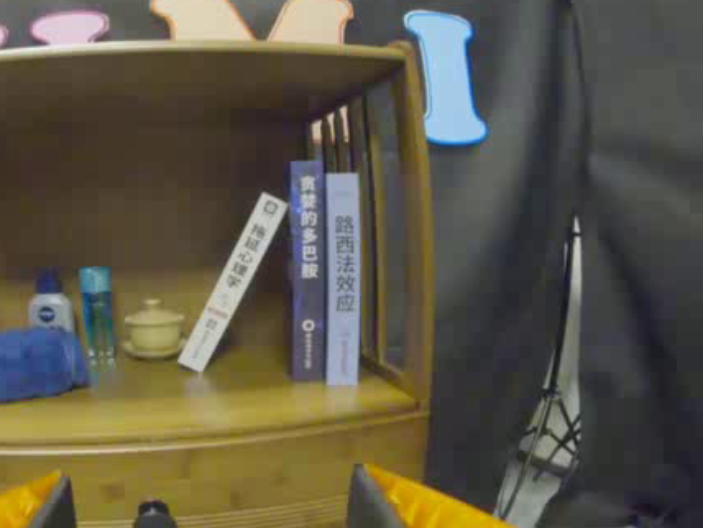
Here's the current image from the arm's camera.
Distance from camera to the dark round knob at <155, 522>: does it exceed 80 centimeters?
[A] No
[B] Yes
[A]
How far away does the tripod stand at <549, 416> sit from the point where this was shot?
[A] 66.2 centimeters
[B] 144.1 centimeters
[B]
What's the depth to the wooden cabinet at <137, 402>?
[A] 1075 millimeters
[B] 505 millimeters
[B]
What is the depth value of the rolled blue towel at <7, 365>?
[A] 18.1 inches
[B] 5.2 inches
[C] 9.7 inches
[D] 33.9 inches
[A]
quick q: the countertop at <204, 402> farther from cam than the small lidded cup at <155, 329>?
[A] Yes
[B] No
[B]
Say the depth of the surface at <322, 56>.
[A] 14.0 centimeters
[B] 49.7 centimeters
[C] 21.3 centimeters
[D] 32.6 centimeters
[B]
